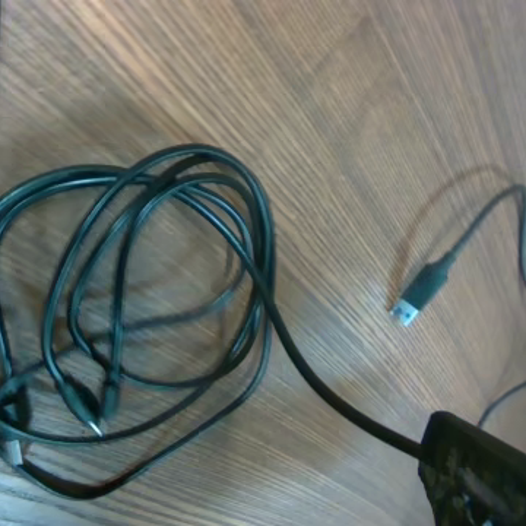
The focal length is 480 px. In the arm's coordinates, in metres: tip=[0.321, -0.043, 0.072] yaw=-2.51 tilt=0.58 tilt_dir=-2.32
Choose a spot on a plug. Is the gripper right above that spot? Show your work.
Plug: pixel (424, 287)
Where the gripper would land: (61, 287)
Error right in the picture ≈ 0.214 m
Error up in the picture ≈ -0.045 m
Picture right, in the arm's axes = (cos(yaw), sin(yaw)) = (cos(-2.51), sin(-2.51)) = (-0.807, -0.590)
Picture up, in the arm's axes = (-sin(yaw), cos(yaw)) = (0.590, -0.807)
Move = error right × picture right + error up × picture up = 0.214 × (-0.807, -0.590) + (-0.045) × (0.590, -0.807) = (-0.199, -0.090) m
Target = tip + move = (0.321, -0.043) + (-0.199, -0.090) = (0.122, -0.133) m
Distance to move = √((-0.199)² + (-0.090)²) = 0.218 m
Lined up (within 0.02 m)? 0.218 ≥ 0.02, so no
